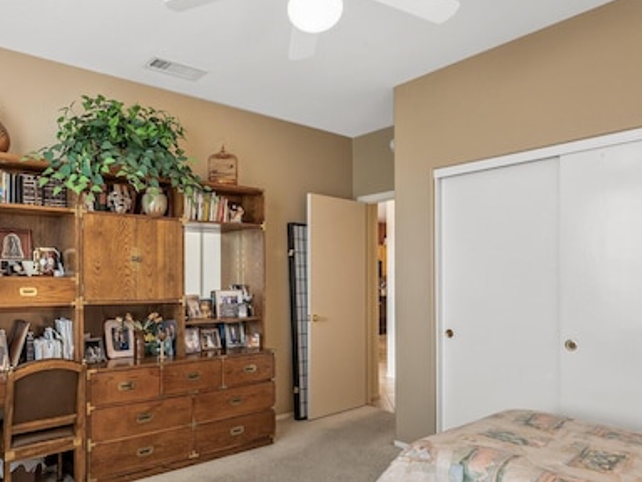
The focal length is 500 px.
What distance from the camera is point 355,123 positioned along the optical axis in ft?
15.9

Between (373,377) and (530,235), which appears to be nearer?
(530,235)

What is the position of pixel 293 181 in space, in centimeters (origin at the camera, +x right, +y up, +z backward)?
(-28, 55, -473)

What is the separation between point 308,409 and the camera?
175 inches

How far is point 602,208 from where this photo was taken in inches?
117

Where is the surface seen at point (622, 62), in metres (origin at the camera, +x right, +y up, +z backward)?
(1.57, 0.93, -2.93)

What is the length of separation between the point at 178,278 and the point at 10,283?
1.08m

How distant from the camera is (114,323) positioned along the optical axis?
129 inches

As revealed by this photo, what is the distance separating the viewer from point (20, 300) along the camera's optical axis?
268 centimetres

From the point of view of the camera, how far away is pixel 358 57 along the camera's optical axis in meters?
3.41

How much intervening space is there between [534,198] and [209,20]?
7.20ft

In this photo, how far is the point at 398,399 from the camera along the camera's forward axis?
379 cm

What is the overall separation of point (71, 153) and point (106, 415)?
1606 mm

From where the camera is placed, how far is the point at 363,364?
16.5 ft

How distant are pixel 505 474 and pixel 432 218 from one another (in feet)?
6.92

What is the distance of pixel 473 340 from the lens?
11.3 ft

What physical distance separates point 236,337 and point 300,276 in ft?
3.01

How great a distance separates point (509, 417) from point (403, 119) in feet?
7.39

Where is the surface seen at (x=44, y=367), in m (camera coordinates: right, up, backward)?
(-1.45, -0.66, -2.43)

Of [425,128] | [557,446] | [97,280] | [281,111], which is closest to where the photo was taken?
[557,446]

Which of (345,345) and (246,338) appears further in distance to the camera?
(345,345)

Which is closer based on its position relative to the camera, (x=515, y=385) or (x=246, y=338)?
(x=515, y=385)

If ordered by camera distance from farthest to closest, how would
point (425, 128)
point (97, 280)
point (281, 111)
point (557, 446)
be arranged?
point (281, 111) > point (425, 128) > point (97, 280) > point (557, 446)
